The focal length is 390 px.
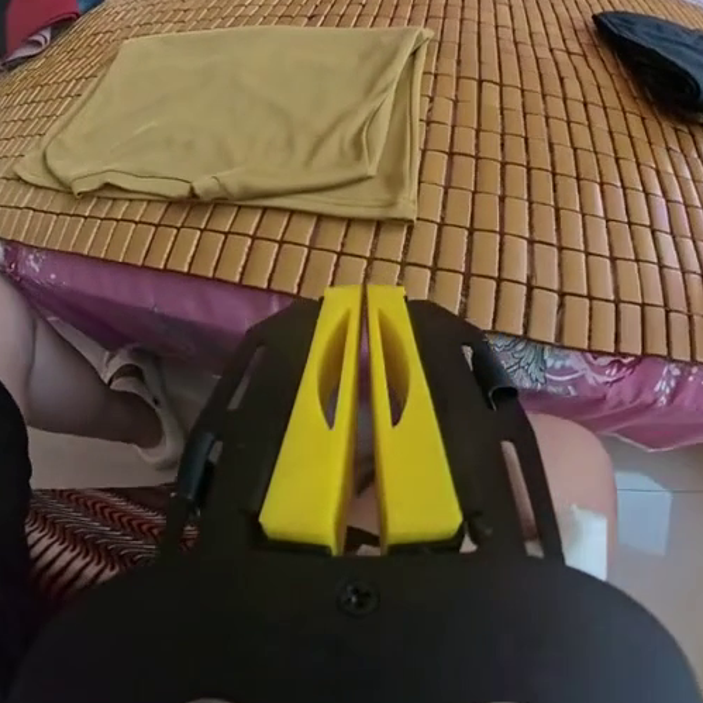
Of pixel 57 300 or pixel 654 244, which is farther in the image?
pixel 57 300

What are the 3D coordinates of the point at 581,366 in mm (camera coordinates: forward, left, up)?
(259, -166, -16)

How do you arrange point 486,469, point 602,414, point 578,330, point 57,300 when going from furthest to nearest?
point 57,300 > point 602,414 > point 578,330 > point 486,469

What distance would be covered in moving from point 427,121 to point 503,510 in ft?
1.15

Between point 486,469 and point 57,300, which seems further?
point 57,300

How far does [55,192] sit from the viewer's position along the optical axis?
0.33m

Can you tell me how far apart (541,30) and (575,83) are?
13.5cm

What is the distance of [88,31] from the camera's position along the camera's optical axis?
475mm

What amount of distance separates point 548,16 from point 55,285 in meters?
0.72

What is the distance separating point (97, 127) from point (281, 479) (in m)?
0.49

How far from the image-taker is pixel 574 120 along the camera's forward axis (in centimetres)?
30.6

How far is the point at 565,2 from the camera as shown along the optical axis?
1.276 ft

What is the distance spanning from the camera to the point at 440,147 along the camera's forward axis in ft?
1.00

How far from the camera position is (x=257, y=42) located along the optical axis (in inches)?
15.01

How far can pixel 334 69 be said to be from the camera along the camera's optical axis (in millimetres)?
348

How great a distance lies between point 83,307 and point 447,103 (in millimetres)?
438

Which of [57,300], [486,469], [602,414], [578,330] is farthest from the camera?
[57,300]

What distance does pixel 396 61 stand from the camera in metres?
0.34

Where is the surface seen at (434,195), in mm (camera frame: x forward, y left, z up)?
(289, -66, 122)

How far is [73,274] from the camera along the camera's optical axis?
326 millimetres

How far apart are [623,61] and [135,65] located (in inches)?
25.58

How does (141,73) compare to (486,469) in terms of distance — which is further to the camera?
(141,73)

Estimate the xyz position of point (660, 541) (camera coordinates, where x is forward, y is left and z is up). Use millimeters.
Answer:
(642, -644, -435)
